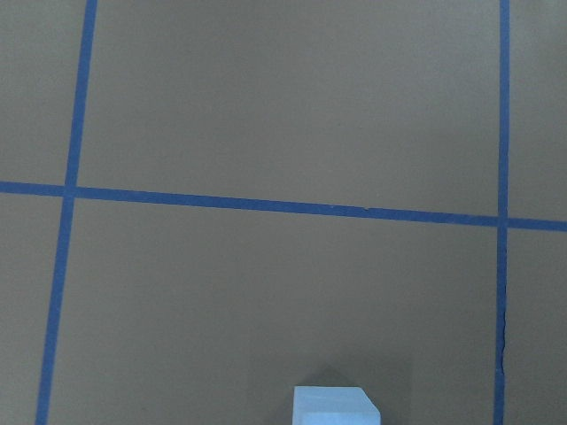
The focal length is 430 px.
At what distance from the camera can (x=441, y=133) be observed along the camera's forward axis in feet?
1.348

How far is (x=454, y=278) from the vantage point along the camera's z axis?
1.316 feet

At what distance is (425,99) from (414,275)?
0.547ft

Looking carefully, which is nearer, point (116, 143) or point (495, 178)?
point (116, 143)

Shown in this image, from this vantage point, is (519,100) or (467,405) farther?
(519,100)

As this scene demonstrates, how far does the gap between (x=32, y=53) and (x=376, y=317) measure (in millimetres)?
386

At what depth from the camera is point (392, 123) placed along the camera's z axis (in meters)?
0.407

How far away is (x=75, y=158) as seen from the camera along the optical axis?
1.235 feet

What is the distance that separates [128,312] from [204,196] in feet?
0.389

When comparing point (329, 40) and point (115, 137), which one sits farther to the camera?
point (329, 40)

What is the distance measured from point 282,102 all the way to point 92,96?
0.168 m

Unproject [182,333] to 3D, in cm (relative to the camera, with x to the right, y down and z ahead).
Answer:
(-12.0, 10.5, 37.4)

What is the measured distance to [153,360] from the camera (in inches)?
14.55

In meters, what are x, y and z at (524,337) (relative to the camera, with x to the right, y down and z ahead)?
(0.190, 0.118, 0.404)

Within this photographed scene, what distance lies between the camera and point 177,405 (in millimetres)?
369

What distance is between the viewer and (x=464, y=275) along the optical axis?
1.320ft

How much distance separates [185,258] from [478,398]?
11.55 inches

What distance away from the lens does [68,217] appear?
372mm

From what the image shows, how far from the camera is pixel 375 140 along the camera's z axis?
40.4 centimetres

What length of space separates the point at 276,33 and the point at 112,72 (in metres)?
0.152

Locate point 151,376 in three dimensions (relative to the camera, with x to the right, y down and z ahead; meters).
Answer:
(-0.146, 0.140, 0.368)
